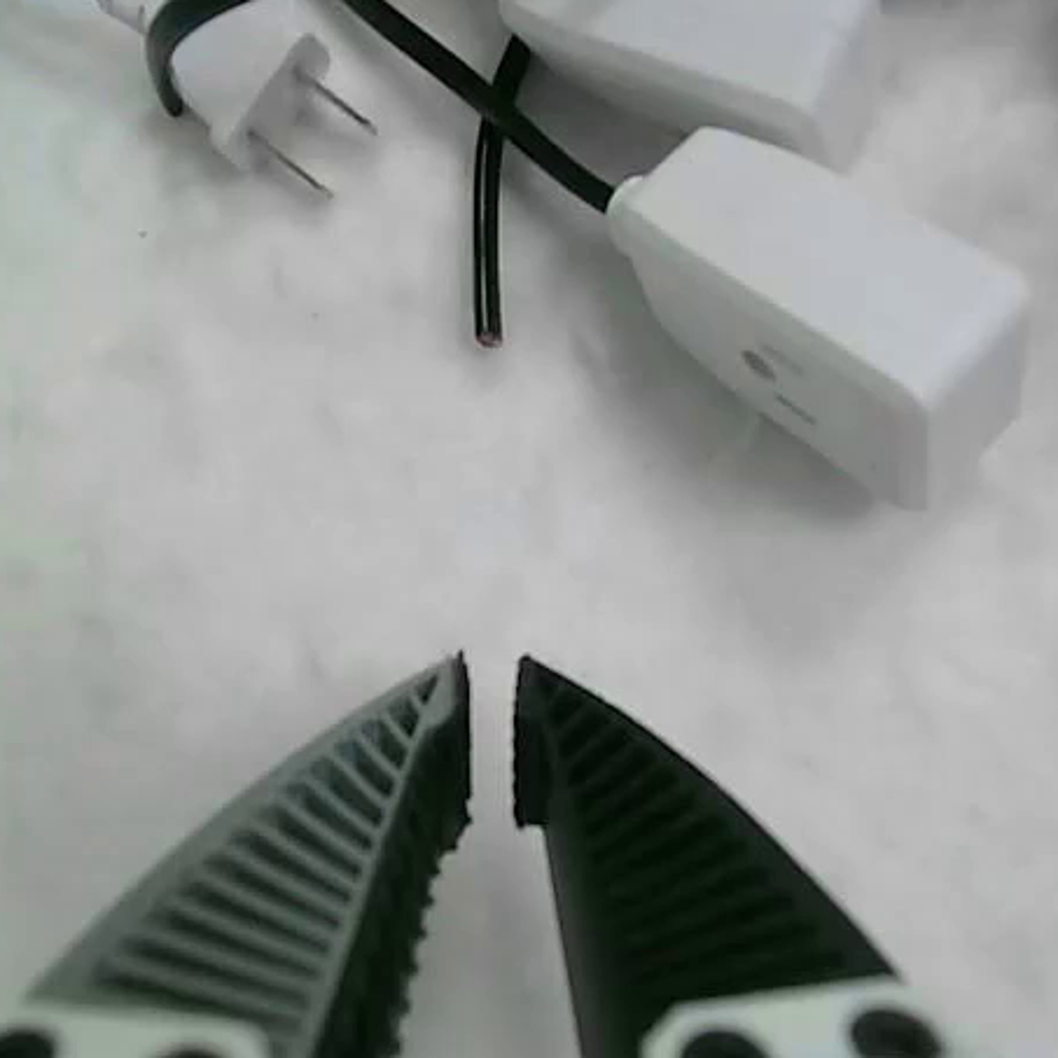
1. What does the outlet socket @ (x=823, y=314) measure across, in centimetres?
It's about 2.9 centimetres across.
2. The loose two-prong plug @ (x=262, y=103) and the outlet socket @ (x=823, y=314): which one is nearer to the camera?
The outlet socket, it seems.
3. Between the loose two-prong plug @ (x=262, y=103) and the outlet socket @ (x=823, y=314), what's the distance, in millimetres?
Around 96 millimetres, point to point.
